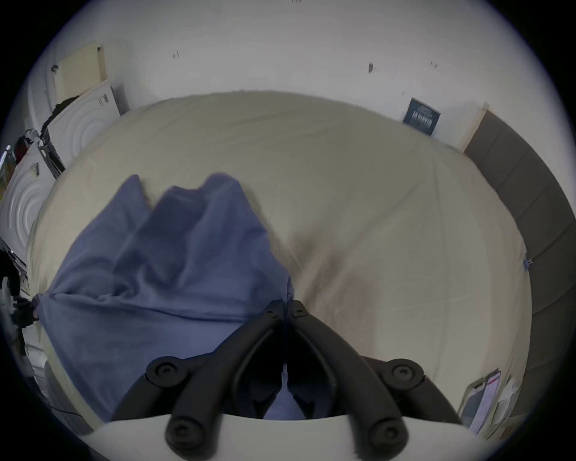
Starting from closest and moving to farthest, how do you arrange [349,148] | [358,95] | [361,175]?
[361,175], [349,148], [358,95]

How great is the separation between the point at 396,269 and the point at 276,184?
204 millimetres

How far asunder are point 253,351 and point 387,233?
22.3 centimetres

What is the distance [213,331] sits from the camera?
0.510ft

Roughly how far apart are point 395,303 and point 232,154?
1.156ft

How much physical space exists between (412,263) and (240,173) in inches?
11.40

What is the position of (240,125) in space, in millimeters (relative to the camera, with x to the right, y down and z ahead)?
(-125, -276, 379)

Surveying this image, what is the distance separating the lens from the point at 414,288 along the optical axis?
0.566 ft

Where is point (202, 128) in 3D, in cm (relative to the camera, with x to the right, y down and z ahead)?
(-23.1, -27.7, 36.8)

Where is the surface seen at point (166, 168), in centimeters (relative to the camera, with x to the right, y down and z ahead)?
(-23.6, -12.1, 26.1)

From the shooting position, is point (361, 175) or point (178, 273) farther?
point (361, 175)

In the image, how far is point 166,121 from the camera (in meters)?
0.429

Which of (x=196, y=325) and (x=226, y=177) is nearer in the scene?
(x=196, y=325)

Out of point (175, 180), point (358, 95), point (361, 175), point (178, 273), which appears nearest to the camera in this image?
point (178, 273)

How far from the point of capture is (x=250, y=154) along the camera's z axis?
29.2 cm

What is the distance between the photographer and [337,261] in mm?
187

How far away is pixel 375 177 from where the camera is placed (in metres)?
0.285

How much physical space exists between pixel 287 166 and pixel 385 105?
723 millimetres

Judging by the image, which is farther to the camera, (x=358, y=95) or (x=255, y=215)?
(x=358, y=95)

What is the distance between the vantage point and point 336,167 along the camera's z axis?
289 mm

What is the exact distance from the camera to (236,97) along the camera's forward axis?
60.7 centimetres

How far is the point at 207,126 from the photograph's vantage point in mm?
375

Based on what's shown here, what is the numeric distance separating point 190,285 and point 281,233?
12.7 cm
